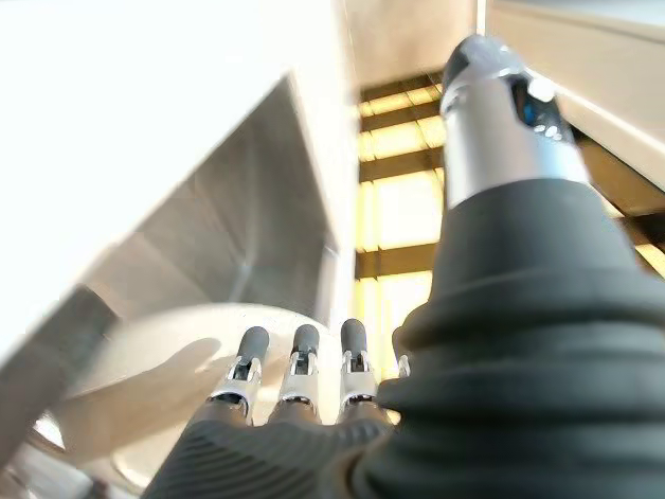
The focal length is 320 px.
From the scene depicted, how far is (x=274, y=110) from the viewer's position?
525 mm

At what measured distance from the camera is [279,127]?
542 millimetres

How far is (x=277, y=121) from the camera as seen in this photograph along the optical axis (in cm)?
53.6

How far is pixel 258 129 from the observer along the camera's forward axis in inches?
21.48

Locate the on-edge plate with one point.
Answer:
[151, 381]

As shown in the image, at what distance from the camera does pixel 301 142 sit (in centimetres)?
55.8
